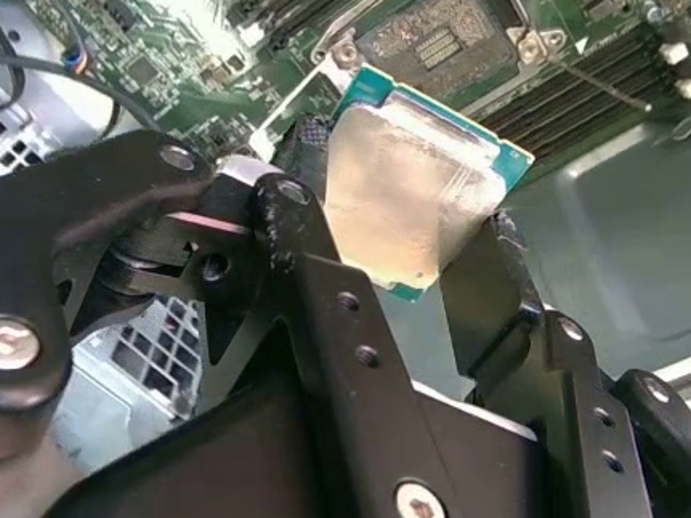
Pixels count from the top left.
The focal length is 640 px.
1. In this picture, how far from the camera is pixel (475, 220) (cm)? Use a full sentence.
Pixel (475, 220) has a depth from the camera of 14.7 cm.
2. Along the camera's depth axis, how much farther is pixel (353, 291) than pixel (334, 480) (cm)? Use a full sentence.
Behind pixel (334, 480), at a greater camera distance, sits pixel (353, 291), by 2.5 cm.
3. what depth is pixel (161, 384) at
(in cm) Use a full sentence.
The distance from the camera to pixel (161, 384) is 34.1 cm.
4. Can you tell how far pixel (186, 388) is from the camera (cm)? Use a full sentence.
The range from the camera to pixel (186, 388) is 35.5 cm.
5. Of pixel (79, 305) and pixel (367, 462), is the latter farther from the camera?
Nope.
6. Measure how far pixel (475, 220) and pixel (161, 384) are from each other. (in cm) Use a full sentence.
The distance separating pixel (475, 220) and pixel (161, 384) is roughly 24.4 cm.
